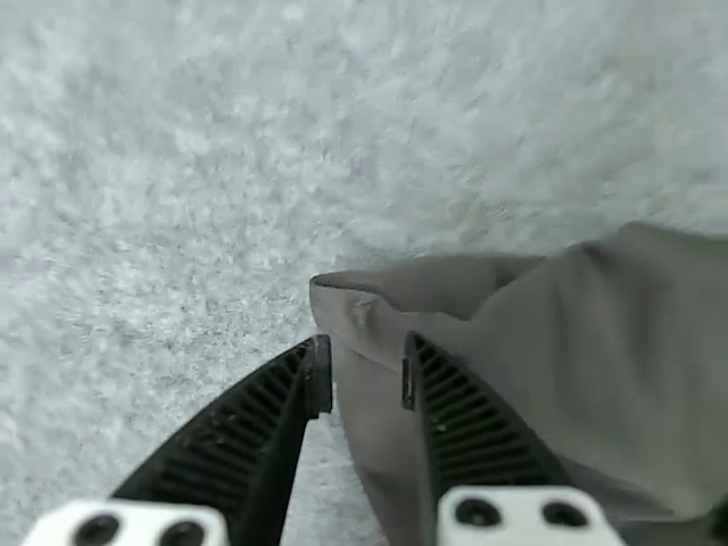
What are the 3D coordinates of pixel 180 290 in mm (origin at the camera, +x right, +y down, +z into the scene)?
(-56, 8, 169)

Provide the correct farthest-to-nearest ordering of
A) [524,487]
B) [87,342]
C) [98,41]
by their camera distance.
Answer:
[87,342] → [98,41] → [524,487]

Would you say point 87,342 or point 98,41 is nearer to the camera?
point 98,41

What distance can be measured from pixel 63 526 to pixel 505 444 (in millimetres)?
69

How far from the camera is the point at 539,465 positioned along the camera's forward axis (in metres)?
0.086

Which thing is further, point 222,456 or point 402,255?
point 402,255

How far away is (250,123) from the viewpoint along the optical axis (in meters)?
0.158

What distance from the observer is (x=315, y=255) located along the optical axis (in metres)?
0.169

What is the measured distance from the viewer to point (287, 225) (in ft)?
0.544

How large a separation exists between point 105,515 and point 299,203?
10.9cm

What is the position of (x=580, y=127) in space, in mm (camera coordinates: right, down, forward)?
(72, -44, 164)

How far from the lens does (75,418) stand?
0.178m

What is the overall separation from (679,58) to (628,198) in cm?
4.5

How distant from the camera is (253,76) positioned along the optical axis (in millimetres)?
155

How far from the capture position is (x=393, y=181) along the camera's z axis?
0.540 ft

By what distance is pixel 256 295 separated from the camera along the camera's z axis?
17.1 centimetres
